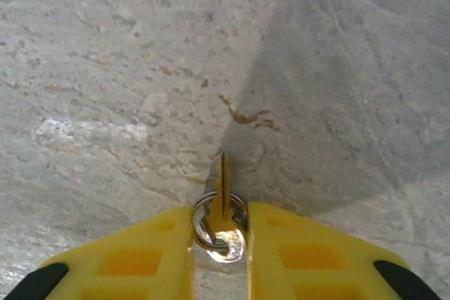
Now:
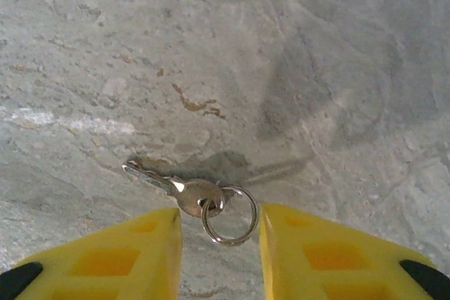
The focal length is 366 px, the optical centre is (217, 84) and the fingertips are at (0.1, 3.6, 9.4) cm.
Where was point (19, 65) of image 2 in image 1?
[53, 85]
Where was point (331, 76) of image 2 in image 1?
[403, 75]
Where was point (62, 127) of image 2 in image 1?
[102, 148]
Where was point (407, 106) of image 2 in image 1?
out of view
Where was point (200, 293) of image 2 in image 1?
out of view
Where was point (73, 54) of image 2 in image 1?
[109, 69]
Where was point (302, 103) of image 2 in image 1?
[369, 108]
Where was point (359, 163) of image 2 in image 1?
[440, 174]
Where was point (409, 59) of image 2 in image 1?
out of view
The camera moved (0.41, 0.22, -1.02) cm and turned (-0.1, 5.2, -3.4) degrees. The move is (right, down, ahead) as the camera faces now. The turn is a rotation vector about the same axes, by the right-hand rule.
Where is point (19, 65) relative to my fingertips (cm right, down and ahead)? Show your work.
Same point in image 1: (53, 85)
Lens distortion: small
Corrected for the turn = (53, 85) rotated by (0.1, -5.2, 3.4) degrees = (12, 73)
Disparity in y = 73 − 65 = 8 px, too small to triangulate
Estimated depth ≈ 9.5 cm
Right of the camera = (x − centre x) × depth / focal length = (19 − 217) × 9.5 / 366 = -5.1 cm
Down from the camera = (y − centre y) × depth / focal length = (65 − 84) × 9.5 / 366 = -0.5 cm
Offset = (right, down, depth) − fingertips = (-5.1, -0.5, 9.5) − (0.1, 3.6, 9.4) = (-5.2, -4.1, 0.1) cm
Would the fingertips close on that exact spot? no
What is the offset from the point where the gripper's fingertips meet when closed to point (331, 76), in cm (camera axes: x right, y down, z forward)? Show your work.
Same point in image 1: (403, 75)
Lens distortion: small
Corrected for the turn = (403, 75) rotated by (0.1, -5.2, 3.4) degrees = (363, 84)
Disparity in x = 363 − 331 = 32 px
Pixels from centre = 363 − 217 = 146 px
Depth = (focal length × move right − pixels from centre × move ahead) / disparity = (366 × 0.41 − 146 × (-1.02)) / 32 = (150.06 − (-148.92)) / 32 = 298.98 / 32 = 9.3 cm
Right of the camera = (x − centre x) × depth / focal length = (331 − 217) × 9.3 / 366 = 2.9 cm
Down from the camera = (y − centre y) × depth / focal length = (76 − 84) × 9.3 / 366 = -0.2 cm
Offset = (right, down, depth) − fingertips = (2.9, -0.2, 9.3) − (0.1, 3.6, 9.4) = (2.8, -3.8, -0.1) cm
Would the fingertips close on that exact spot? no
